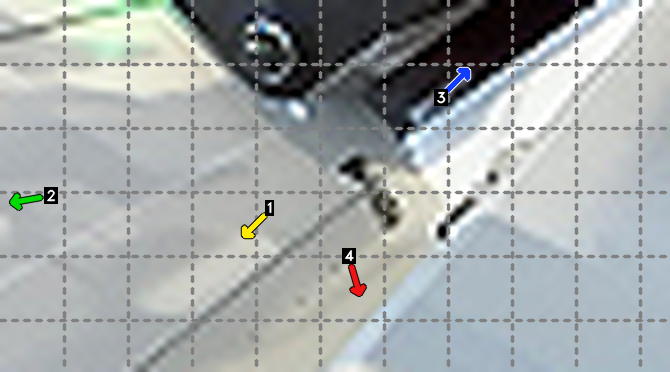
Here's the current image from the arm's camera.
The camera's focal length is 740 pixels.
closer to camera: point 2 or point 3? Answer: Point 2.
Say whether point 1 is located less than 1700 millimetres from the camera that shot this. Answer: Yes.
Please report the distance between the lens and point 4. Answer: Around 728 millimetres.
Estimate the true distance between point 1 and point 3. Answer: Around 360 millimetres.
